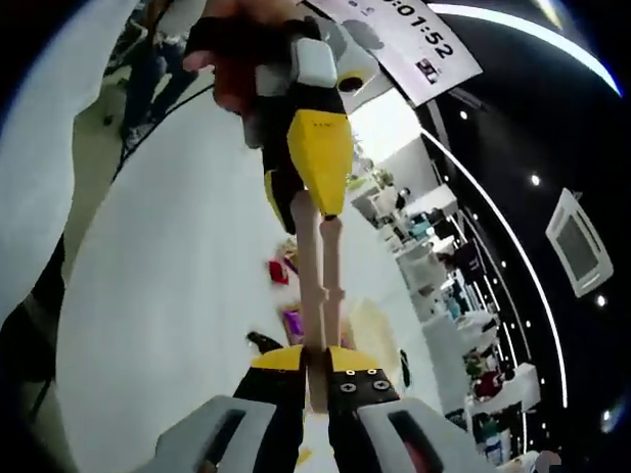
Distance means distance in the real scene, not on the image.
> Please determine how far apart point (217, 241) and point (136, 200) are.
Best guess: 0.122 metres.
> Please determine how far apart point (487, 138) and point (386, 111) are.
Best guess: 2.509 metres.
> Please determine how far apart point (267, 223) and point (241, 270) are.
Best guess: 0.120 metres.
> Looking at this photo, what's the depth of point (267, 223)?
0.342 metres, roughly.
> What is the distance between the camera and point (241, 270)?
0.239 metres or so.
